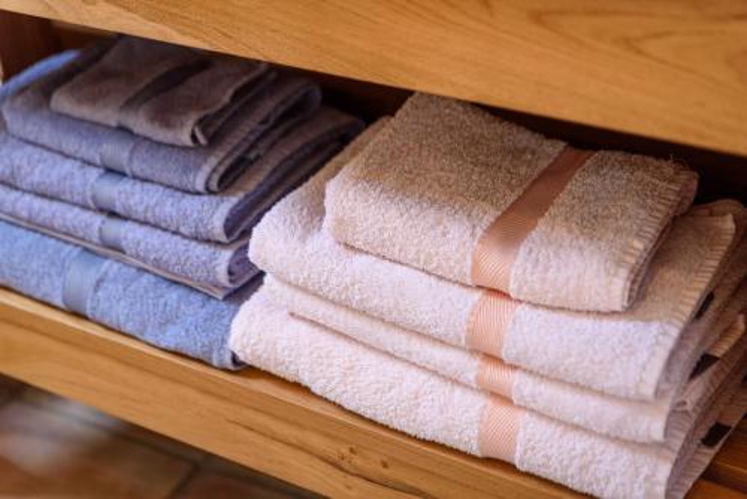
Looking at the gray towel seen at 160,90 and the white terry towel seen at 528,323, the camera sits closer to the white terry towel.
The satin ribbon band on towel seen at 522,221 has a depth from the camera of 0.89 m.
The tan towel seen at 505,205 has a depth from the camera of 0.90 m.
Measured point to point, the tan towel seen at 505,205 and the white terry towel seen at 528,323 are 0.08 m apart.
